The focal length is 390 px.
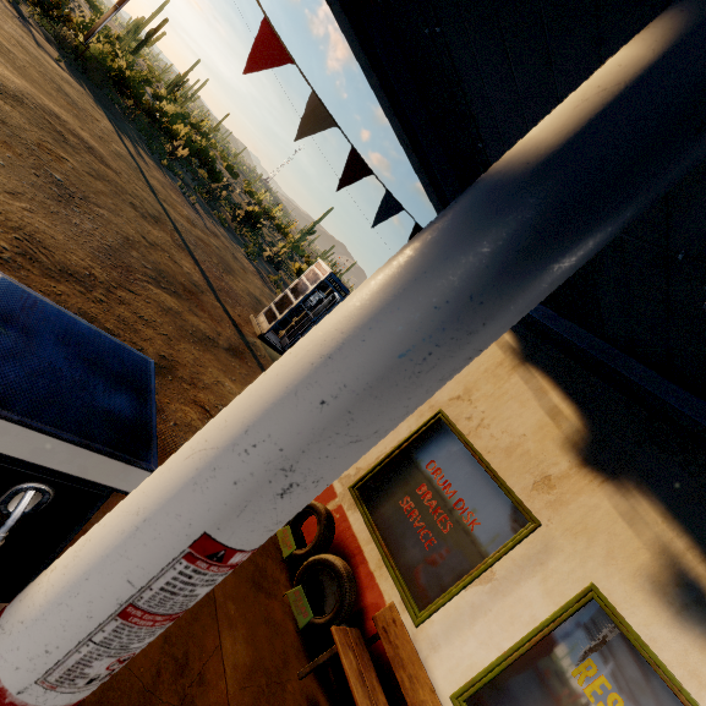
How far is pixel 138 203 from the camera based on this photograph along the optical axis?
418 inches

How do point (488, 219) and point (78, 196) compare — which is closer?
point (488, 219)

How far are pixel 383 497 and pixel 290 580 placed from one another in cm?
138

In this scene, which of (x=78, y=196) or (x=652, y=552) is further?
(x=78, y=196)

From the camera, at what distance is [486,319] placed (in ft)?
2.34

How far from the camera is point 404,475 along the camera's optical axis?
4781mm

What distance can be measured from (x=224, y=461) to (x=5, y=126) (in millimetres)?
9663

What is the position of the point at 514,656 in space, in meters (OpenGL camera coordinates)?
(1.37, -2.57, -3.24)

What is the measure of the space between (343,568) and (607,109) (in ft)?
14.2

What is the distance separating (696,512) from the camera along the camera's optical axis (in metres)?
3.06

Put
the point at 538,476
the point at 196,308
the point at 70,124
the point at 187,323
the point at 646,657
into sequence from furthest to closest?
the point at 70,124 → the point at 196,308 → the point at 187,323 → the point at 538,476 → the point at 646,657

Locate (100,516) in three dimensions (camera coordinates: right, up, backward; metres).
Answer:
(-1.97, -1.29, -3.15)

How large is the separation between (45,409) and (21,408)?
7cm

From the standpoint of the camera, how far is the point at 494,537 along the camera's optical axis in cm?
385

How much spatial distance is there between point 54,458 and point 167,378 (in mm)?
4651

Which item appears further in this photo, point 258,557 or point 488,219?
point 258,557

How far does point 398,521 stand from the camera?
4.51 metres

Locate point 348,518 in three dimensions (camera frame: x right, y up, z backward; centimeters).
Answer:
(-5, -205, -484)

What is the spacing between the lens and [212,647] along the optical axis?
123 inches

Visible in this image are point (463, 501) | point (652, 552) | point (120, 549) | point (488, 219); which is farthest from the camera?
point (463, 501)

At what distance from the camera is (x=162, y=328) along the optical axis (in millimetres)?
6449

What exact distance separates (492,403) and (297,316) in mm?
8451

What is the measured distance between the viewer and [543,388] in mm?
4325
